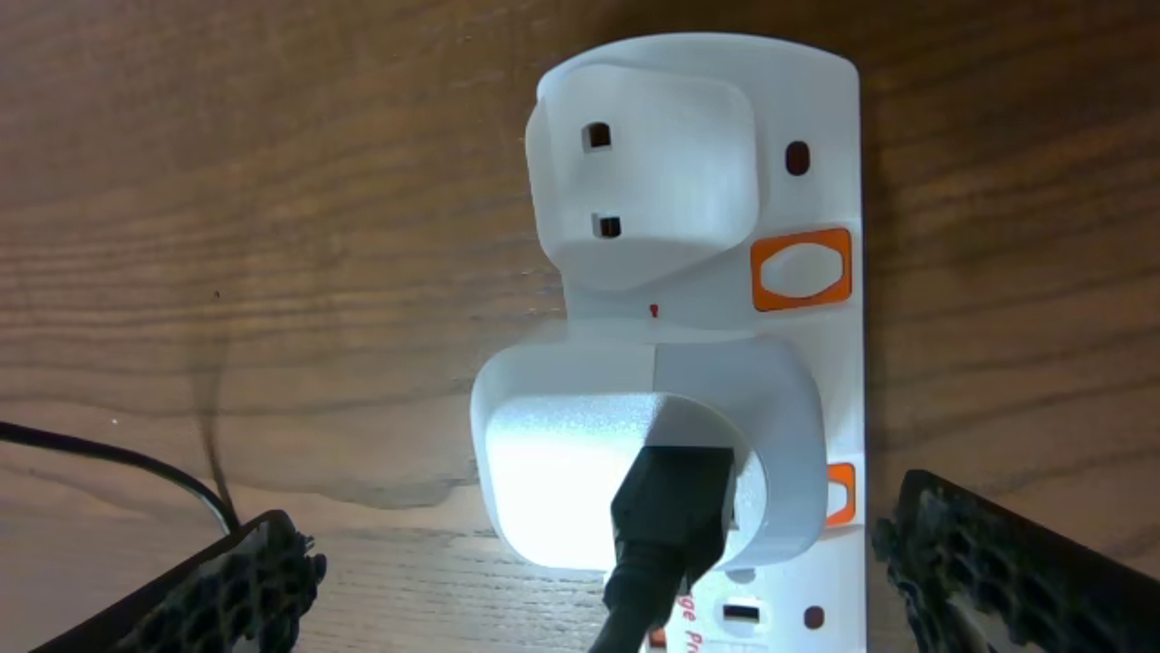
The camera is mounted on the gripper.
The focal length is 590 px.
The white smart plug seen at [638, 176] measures 46 millimetres across.
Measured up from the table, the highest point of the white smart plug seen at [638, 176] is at 31 millimetres.
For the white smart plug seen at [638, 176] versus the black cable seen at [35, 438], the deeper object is the black cable.
